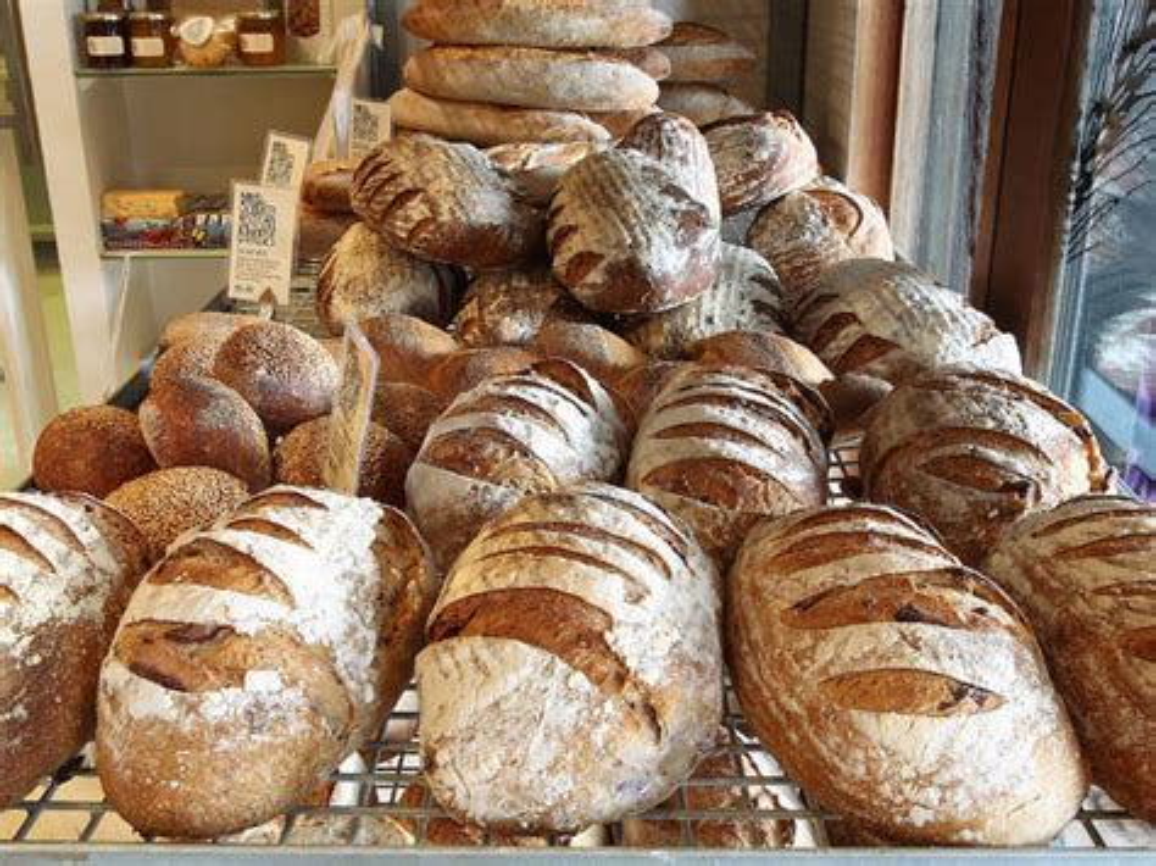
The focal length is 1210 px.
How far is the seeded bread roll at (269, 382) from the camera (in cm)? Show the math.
Edges: (236, 328), (323, 414)
True span ≈ 13.7 cm
Span in the image = √((323 − 236)² + (414 − 328)²) = 122 px
Distance from the camera = focal length × true span / span in the image = 1210 × 13.7 / 122 = 135.9 cm
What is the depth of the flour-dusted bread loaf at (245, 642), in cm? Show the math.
Edges: (265, 489), (265, 823)
True span ≈ 21.6 cm
Span in the image = 823 − 489 = 334 px
Distance from the camera = focal length × true span / span in the image = 1210 × 21.6 / 334 = 78.3 cm
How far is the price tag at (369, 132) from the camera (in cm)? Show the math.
Edges: (358, 98), (358, 160)
True span ≈ 12.9 cm
Span in the image = 160 − 98 = 62 px
Distance from the camera = focal length × true span / span in the image = 1210 × 12.9 / 62 = 251.8 cm
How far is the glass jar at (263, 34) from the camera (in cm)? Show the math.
Edges: (260, 10), (260, 66)
True span ≈ 15.2 cm
Span in the image = 66 − 10 = 56 px
Distance from the camera = focal length × true span / span in the image = 1210 × 15.2 / 56 = 328.4 cm
